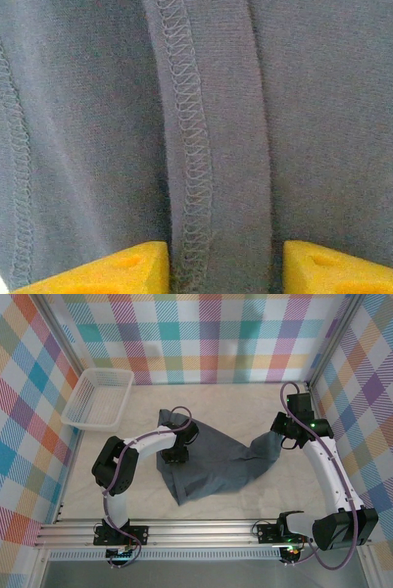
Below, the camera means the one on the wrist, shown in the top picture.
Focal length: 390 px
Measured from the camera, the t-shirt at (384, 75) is 7.7 cm away.
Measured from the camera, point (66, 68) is 9.3 cm away.
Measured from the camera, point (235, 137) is 8.6 cm away.
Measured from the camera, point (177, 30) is 8.1 cm away.
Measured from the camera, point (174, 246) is 9.4 cm away.
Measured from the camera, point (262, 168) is 8.8 cm away.
